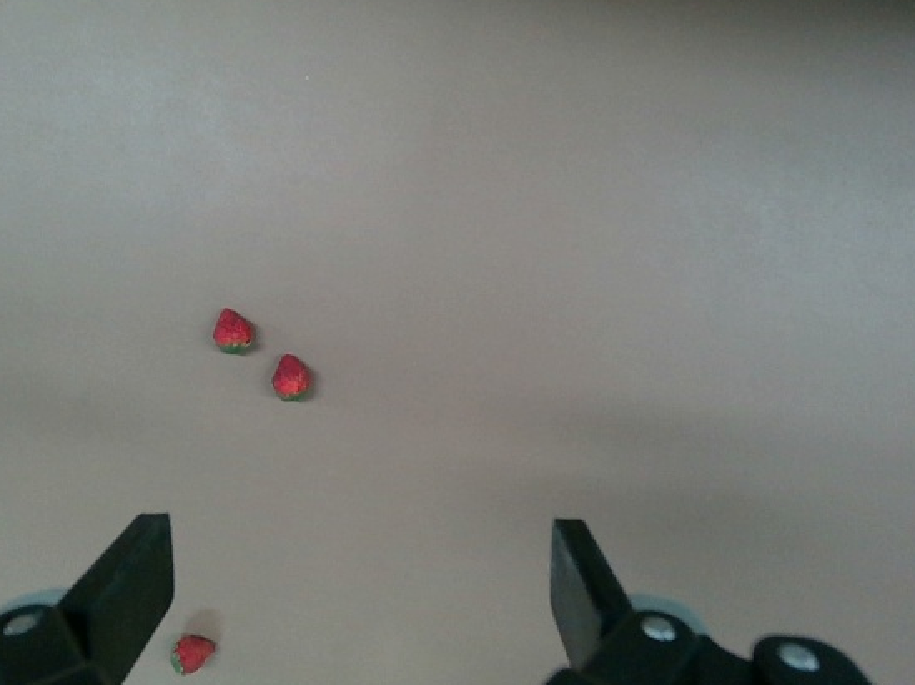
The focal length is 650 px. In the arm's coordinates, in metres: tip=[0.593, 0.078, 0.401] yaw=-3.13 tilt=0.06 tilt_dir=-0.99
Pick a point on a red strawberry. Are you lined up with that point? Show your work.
Red strawberry: at (233, 335)
Spot straight below the gripper: (409, 336)
Error right in the image ~ -0.148 m
Error up in the image ~ 0.006 m
Image right, in the arm's axes = (cos(yaw), sin(yaw)) = (cos(-3.13), sin(-3.13)) = (-1.000, -0.012)
Image up, in the arm's axes = (-sin(yaw), cos(yaw)) = (0.012, -1.000)
Move = error right * image right + error up * image up = -0.148 * (-1.000, -0.012) + 0.006 * (0.012, -1.000) = (0.148, -0.004) m
Target = tip + move = (0.593, 0.078) + (0.148, -0.004) = (0.741, 0.074) m
Distance to move = sqrt(0.148**2 + (-0.004)**2) = 0.148 m
Lined up (within 0.02 m)? 0.148 >= 0.02, so no
